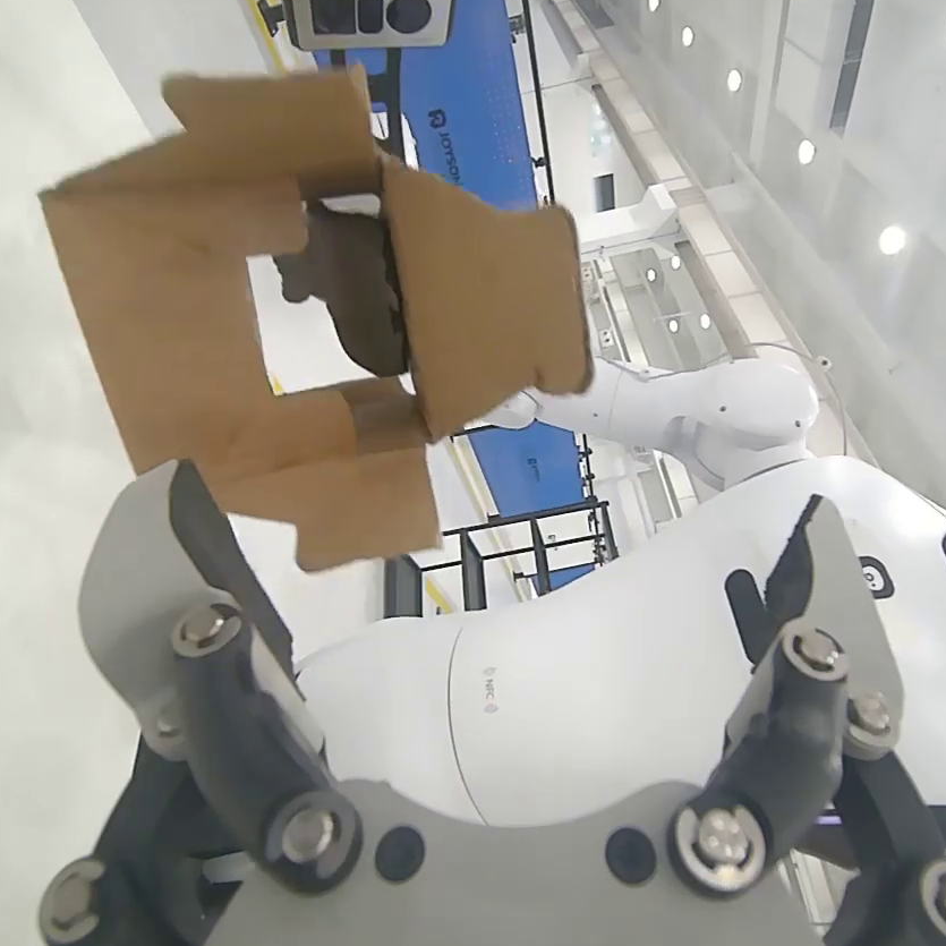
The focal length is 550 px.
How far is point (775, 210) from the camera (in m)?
5.086
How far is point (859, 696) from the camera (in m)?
0.080
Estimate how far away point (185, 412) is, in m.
0.140
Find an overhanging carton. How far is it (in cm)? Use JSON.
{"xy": [153, 237], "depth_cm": 12.6}
